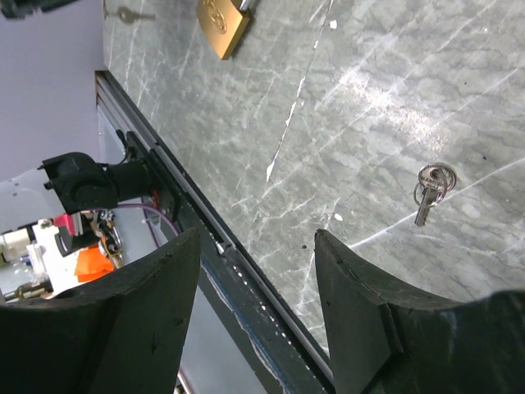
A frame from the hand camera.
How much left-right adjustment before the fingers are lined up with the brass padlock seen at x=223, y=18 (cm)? 3.7 cm left, roughly.
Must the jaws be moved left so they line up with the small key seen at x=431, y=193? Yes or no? no
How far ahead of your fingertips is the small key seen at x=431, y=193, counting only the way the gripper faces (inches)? 1.9 in more.
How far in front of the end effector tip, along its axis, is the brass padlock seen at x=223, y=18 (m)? Roughly 0.227 m ahead of the tips.
